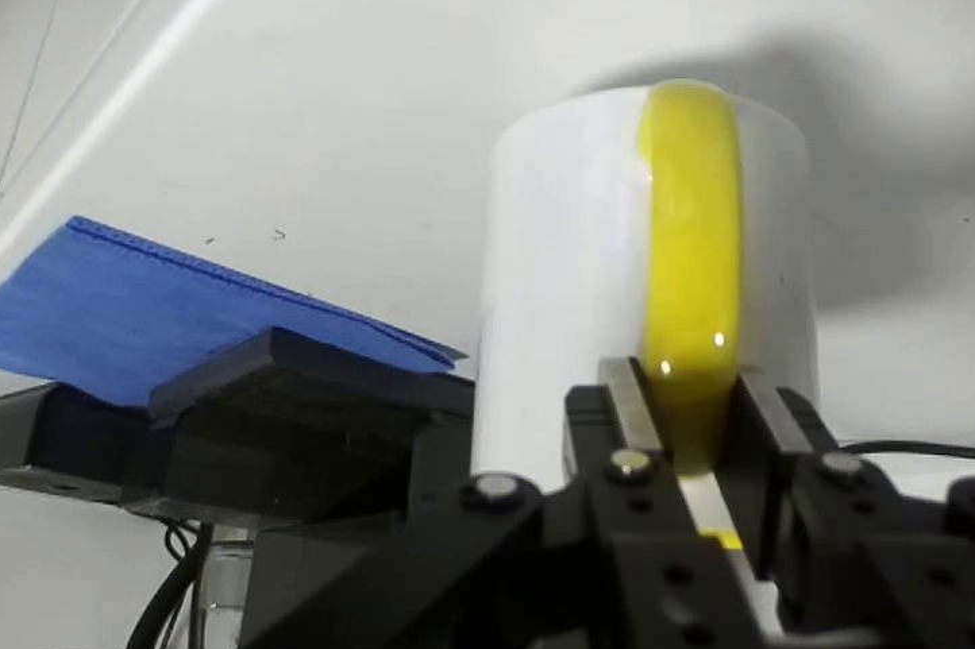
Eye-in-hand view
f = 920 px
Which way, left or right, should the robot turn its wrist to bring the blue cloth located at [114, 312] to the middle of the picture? left
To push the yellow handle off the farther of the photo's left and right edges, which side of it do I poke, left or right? right
